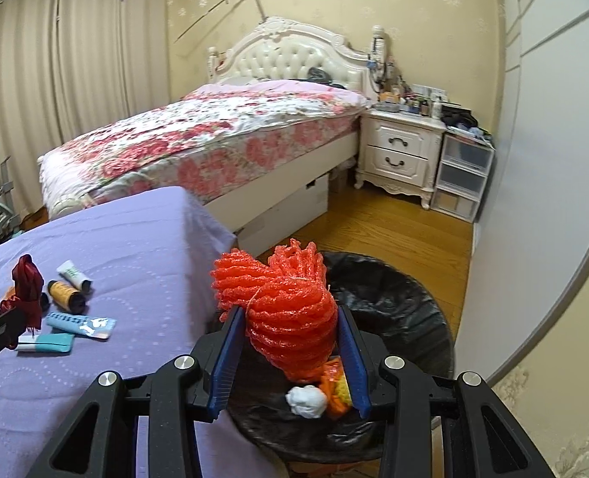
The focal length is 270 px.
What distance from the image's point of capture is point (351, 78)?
1.724 metres

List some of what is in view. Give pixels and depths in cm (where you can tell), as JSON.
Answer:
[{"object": "white-and-teal small box", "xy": [45, 342]}, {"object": "white crumpled wad", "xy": [308, 400], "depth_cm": 27.3}, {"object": "black-lined bin", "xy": [398, 305], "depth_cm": 31.7}, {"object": "light blue sachet", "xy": [80, 324], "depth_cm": 17.1}, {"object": "orange foam fruit net", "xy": [286, 309]}]

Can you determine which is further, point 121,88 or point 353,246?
point 121,88

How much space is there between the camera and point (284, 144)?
1048mm

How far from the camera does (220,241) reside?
442 millimetres

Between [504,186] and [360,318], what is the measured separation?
0.959 meters

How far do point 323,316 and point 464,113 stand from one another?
1733 millimetres

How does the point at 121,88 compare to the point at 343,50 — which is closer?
the point at 343,50

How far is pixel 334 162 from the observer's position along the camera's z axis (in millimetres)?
1483

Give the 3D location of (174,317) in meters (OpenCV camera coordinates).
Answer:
(-0.097, 0.063, 0.193)

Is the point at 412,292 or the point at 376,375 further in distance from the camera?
the point at 412,292

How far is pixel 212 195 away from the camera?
83.3 cm

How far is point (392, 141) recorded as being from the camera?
148.5cm

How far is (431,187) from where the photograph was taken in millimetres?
1499

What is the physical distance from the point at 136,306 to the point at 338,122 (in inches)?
54.88

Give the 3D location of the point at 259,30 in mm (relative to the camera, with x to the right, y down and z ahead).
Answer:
(-309, -1922, 1868)

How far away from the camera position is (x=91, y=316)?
18.7 cm

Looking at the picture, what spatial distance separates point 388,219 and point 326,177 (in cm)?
43.1
